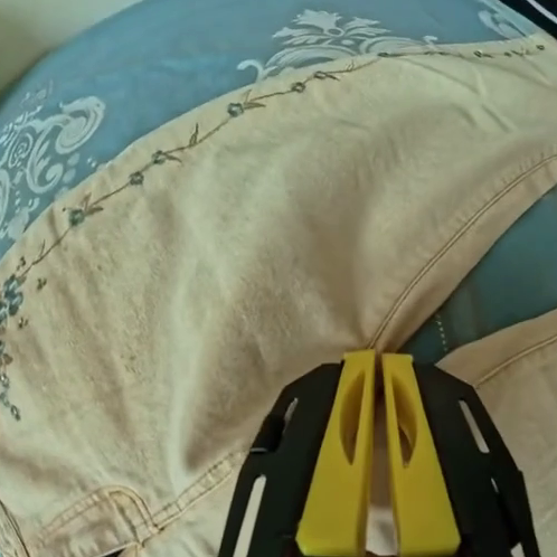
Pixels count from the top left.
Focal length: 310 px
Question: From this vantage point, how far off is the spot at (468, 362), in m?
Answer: It's 0.208m away.

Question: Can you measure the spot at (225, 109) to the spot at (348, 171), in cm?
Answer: Estimated: 16.2cm.

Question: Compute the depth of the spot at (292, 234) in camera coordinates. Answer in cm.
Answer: I'd estimate 25.8cm.

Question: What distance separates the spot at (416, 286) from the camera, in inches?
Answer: About 9.4in from the camera.

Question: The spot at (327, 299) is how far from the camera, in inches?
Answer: Close to 9.3in.

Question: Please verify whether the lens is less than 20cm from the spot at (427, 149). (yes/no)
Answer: No.

